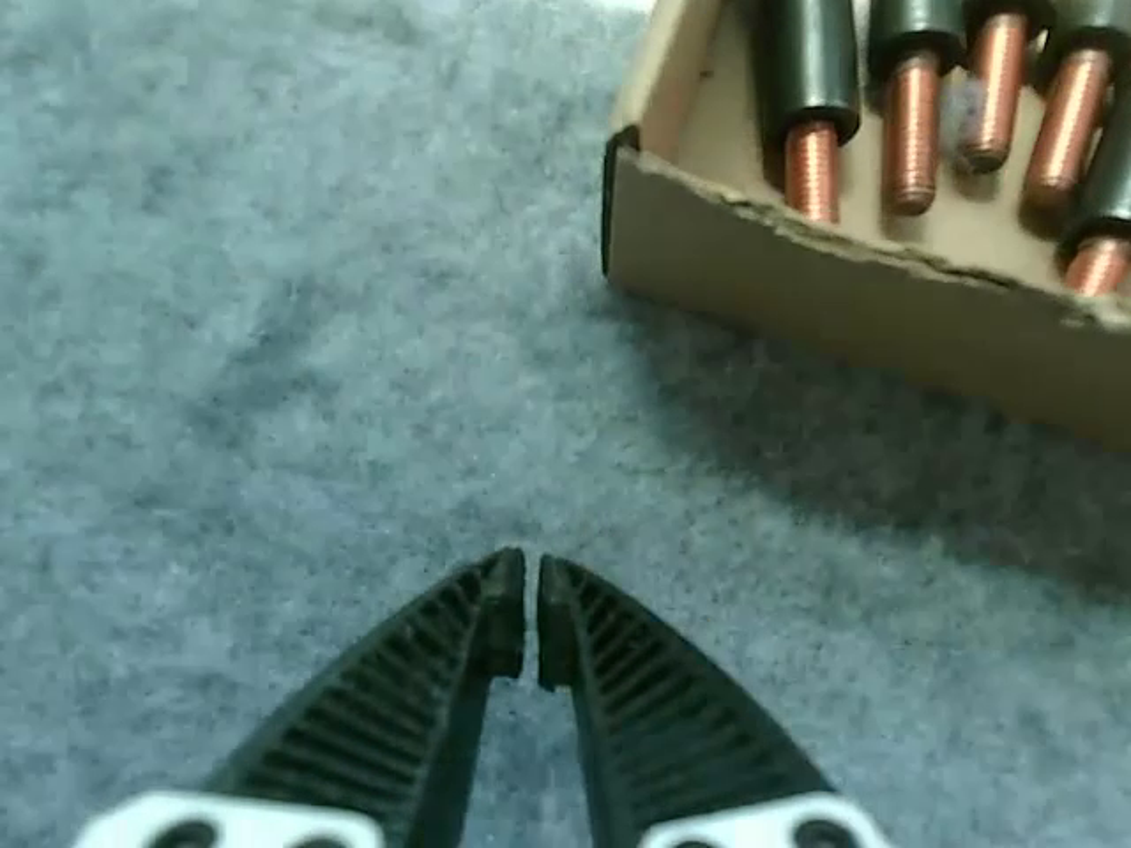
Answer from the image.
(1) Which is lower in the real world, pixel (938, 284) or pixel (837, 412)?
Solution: pixel (837, 412)
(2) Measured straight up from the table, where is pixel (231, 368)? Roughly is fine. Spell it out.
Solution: zero centimetres
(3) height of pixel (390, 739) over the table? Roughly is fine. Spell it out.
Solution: five centimetres
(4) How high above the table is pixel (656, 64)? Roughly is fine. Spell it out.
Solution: five centimetres
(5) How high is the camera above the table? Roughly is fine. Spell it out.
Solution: fifteen centimetres
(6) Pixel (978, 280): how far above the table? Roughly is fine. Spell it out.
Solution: five centimetres
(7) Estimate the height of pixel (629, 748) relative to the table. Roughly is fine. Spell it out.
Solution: five centimetres
